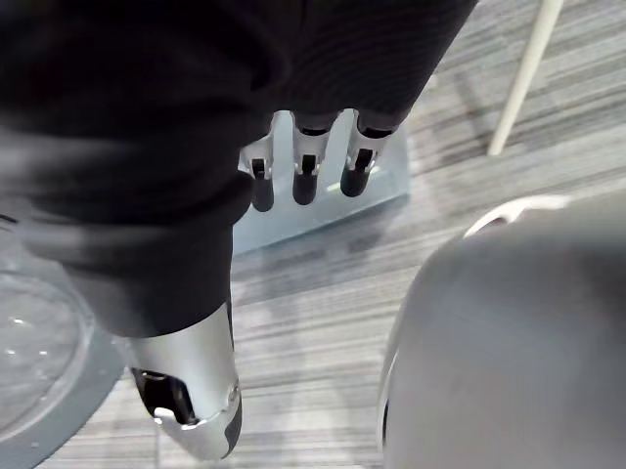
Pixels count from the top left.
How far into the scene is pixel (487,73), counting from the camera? approx. 25.0 inches
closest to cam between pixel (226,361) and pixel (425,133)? pixel (226,361)
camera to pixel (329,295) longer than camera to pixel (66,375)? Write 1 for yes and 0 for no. 1
